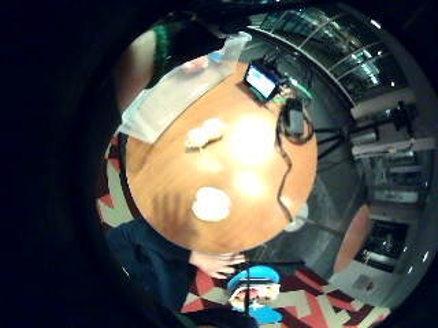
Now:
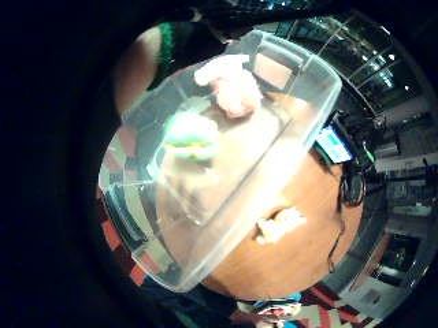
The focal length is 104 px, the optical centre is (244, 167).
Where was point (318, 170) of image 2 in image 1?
[252, 104]
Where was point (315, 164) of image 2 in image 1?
[249, 100]
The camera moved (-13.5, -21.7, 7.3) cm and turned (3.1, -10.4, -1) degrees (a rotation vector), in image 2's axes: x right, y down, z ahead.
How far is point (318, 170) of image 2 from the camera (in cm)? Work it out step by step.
Same point in image 1: (252, 104)
Lens distortion: too large to triangulate
Estimated depth ≈ 26.5 cm
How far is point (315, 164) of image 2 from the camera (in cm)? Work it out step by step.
Same point in image 1: (249, 100)
Lens distortion: too large to triangulate
Estimated depth ≈ 26.8 cm
